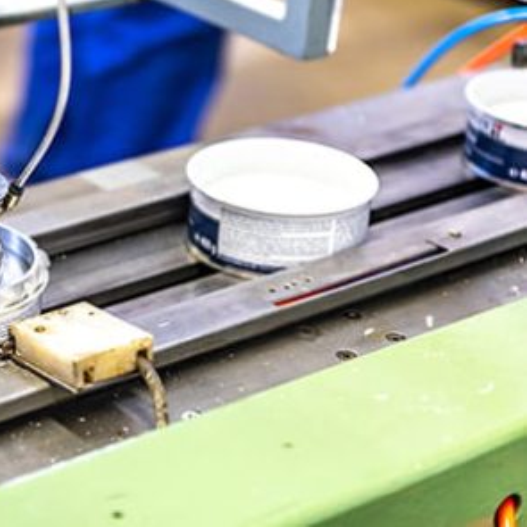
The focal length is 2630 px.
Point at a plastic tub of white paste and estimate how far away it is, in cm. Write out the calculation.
Position in the image: (276, 204)
Opposite edges: (188, 213), (376, 195)
Apparent span = sqrt((376 - 188)^2 + (213 - 195)^2) = 189 px
Real span: about 14.3 cm
Distance from the camera = focal length * real span / apparent span = 2630 * 14.3 / 189 = 199.0 cm
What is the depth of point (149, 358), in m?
1.778
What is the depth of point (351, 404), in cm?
172.0
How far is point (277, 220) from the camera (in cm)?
194.8
